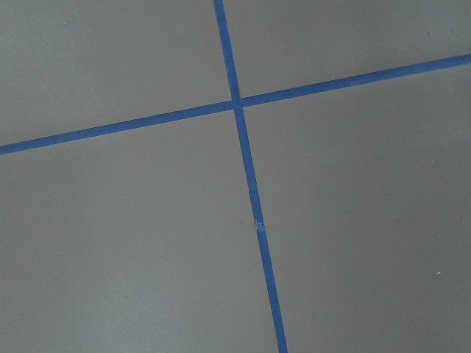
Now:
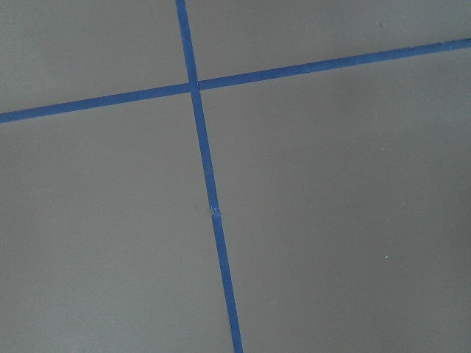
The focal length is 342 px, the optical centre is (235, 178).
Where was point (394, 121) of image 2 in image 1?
[443, 132]
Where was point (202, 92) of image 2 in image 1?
[244, 109]
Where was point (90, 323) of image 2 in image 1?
[141, 332]
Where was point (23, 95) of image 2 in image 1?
[78, 118]
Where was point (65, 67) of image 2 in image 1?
[115, 89]
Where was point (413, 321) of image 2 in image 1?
[465, 337]
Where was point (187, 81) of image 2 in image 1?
[230, 98]
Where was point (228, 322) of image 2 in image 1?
[274, 334]
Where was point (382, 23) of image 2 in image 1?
[429, 32]
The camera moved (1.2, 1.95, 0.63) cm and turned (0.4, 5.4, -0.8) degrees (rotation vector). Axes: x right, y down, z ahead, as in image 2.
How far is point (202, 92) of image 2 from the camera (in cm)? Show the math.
Match in image 1: (244, 109)
Lens distortion: small
Corrected for the turn = (244, 109) rotated by (-0.4, -5.4, 0.8) degrees = (213, 111)
Disparity in y = 111 - 92 = 19 px
Pixels from centre = 111 - 178 = -67 px
Depth = (focal length × move down - pixels from centre × move ahead) / disparity = (342 × 1.95 - (-67) × 0.63) / 19 = (666.9 - (-42.21)) / 19 = 709.11 / 19 = 37.3 cm
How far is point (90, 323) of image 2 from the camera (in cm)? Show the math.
Match in image 1: (141, 332)
Lens distortion: small
Corrected for the turn = (141, 332) rotated by (-0.4, -5.4, 0.8) degrees = (103, 338)
Disparity in y = 338 - 323 = 15 px
Pixels from centre = 338 - 178 = 160 px
Depth = (focal length × move down - pixels from centre × move ahead) / disparity = (342 × 1.95 - 160 × 0.63) / 15 = (666.9 - 100.8) / 15 = 566.1 / 15 = 37.7 cm
